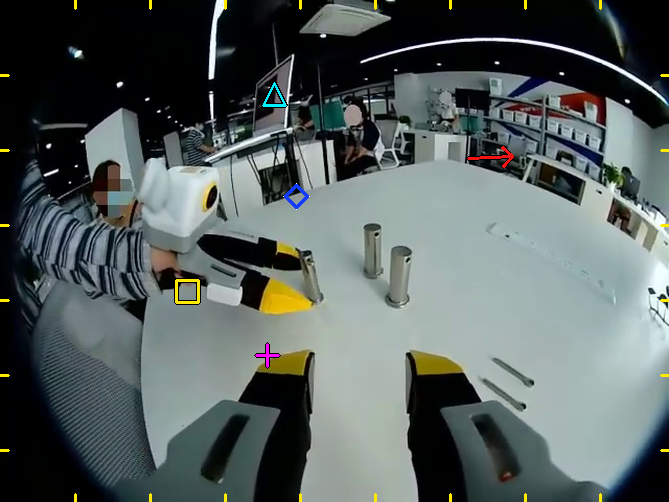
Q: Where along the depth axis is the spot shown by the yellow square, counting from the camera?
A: 26.8 cm
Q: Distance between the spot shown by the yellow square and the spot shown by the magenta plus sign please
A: 19.0 cm
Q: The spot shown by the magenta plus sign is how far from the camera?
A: 18.7 cm
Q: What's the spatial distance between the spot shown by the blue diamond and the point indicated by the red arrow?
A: 452.9 cm
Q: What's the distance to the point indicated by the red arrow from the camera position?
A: 308.2 cm
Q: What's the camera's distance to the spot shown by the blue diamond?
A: 56.2 cm
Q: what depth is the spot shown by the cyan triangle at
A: 53.9 cm
